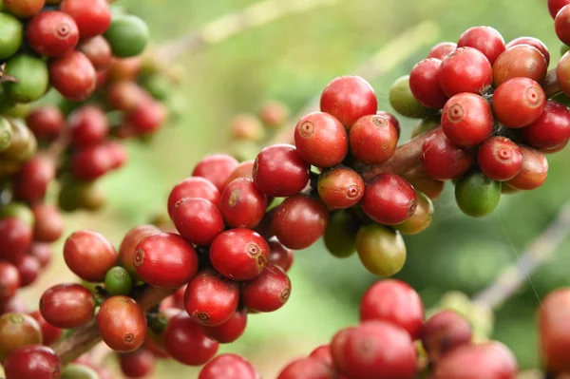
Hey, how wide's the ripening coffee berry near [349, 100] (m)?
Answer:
0.013
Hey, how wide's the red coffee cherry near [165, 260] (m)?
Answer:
0.013
